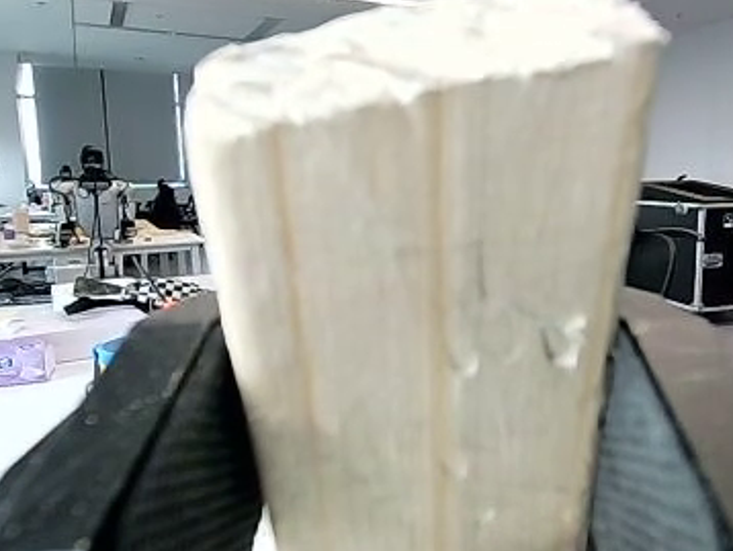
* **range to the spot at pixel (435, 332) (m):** 0.065
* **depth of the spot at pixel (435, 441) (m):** 0.071
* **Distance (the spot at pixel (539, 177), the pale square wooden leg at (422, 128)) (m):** 0.013
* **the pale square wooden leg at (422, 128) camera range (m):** 0.058
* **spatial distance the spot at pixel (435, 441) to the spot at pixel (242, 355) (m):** 0.024
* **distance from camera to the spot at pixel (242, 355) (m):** 0.069
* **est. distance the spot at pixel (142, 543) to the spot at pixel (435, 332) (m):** 0.033
